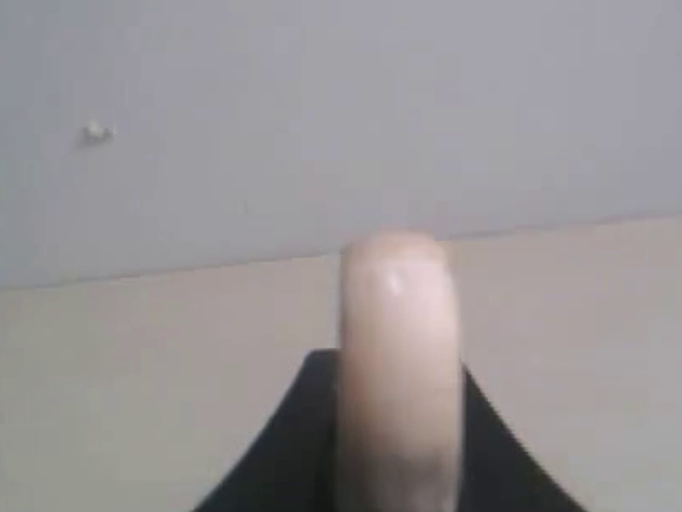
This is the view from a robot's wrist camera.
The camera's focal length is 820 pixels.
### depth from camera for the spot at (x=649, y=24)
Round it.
Roughly 18 inches.

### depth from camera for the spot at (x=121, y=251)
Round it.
Roughly 25 inches.

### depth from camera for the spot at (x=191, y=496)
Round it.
Roughly 18 inches.

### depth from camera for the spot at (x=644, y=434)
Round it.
Roughly 16 inches.

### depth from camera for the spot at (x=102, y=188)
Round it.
Roughly 24 inches.

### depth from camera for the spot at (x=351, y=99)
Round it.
Roughly 20 inches.

